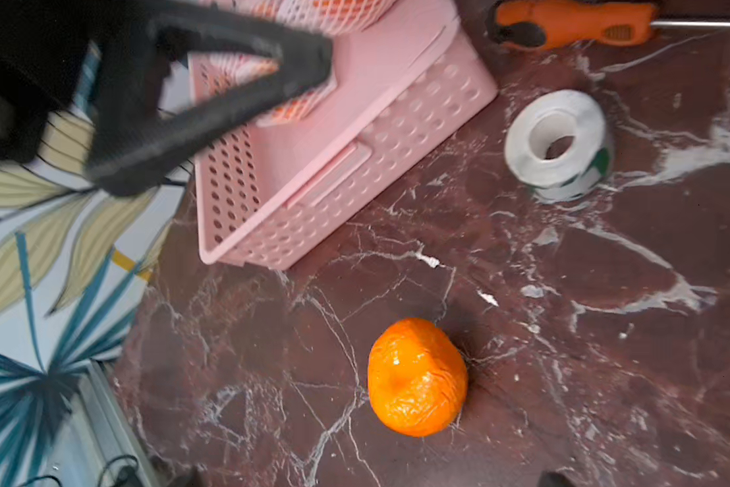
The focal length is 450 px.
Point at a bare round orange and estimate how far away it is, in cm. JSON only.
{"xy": [418, 377], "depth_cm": 25.2}
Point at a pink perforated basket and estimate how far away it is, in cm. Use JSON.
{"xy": [362, 163], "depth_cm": 31.5}
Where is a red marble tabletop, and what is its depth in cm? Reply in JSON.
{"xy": [636, 334], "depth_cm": 22.5}
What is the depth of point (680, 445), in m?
0.20
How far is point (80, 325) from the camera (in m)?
0.63
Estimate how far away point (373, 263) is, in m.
0.35
